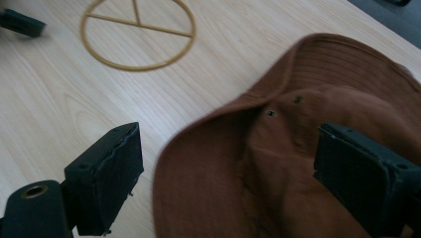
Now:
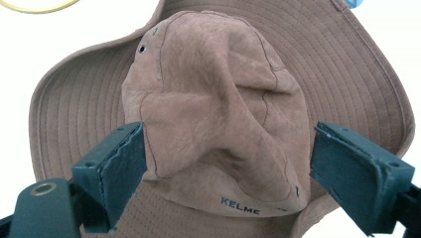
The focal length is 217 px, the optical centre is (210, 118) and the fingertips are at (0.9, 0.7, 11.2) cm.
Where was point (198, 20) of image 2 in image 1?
[355, 94]
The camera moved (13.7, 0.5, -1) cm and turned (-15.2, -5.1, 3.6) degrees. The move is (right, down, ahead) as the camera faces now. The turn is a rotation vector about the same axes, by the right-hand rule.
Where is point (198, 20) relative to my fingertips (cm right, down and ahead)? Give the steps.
Same point in image 1: (355, 94)
Lens distortion: small
Corrected for the turn = (355, 94) rotated by (15.2, 5.1, -3.6) degrees = (394, 17)
Parallax in x = 394 - 198 = 196 px
Pixels from centre = 394 - 210 = 184 px
Depth = (focal length * move right - pixels from centre * move ahead) / parallax = (217 * 13.7 - 184 * (-1)) / 196 = (2972.9 - (-184)) / 196 = 3156.9 / 196 = 16.1 cm
Right of the camera = (x - centre x) * depth / focal length = (198 - 210) * 16.1 / 217 = -0.9 cm
Down from the camera = (y - centre y) * depth / focal length = (20 - 118) * 16.1 / 217 = -7.3 cm
From the fingertips = (right, down, depth) - fingertips = (-0.9, -7.3, 16.1) - (0.9, 0.7, 11.2) = (-1.8, -8.0, 4.9) cm
Between the fingers? no
